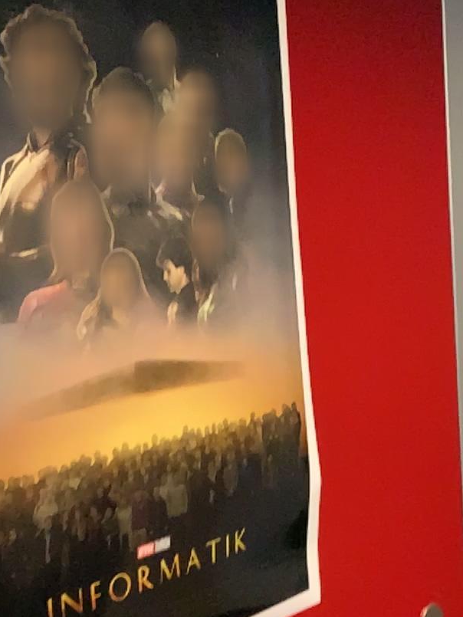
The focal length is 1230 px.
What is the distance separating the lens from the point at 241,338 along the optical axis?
105 centimetres

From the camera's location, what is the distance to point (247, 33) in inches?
41.8

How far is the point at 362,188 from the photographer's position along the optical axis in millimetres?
1197

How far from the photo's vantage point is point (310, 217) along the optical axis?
1.14 meters

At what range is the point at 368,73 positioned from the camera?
47.4 inches

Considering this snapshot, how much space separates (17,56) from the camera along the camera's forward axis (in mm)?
879

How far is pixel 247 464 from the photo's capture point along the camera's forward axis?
41.9 inches
